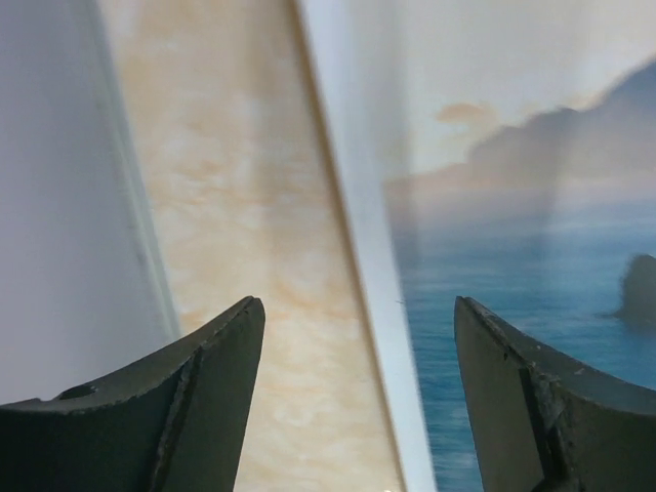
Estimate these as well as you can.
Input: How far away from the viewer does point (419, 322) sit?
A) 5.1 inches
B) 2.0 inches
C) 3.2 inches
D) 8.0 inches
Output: D)
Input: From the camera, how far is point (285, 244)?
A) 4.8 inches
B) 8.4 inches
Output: B)
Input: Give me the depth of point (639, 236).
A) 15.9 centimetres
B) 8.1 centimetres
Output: A)
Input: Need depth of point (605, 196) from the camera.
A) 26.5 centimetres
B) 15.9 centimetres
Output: B)
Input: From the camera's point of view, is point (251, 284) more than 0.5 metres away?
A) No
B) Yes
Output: A)
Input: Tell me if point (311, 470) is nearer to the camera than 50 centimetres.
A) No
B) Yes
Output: B)
